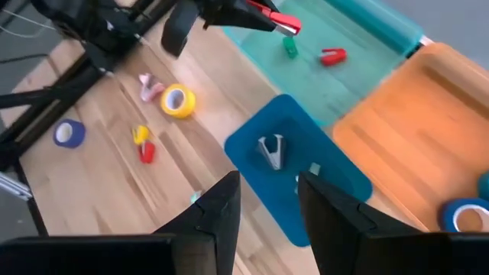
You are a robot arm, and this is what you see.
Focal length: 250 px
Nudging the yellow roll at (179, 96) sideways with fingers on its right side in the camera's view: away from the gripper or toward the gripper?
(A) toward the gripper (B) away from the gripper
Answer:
B
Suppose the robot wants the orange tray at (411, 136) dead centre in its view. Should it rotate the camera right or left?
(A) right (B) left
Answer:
A
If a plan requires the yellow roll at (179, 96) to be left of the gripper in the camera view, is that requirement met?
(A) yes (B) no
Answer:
A
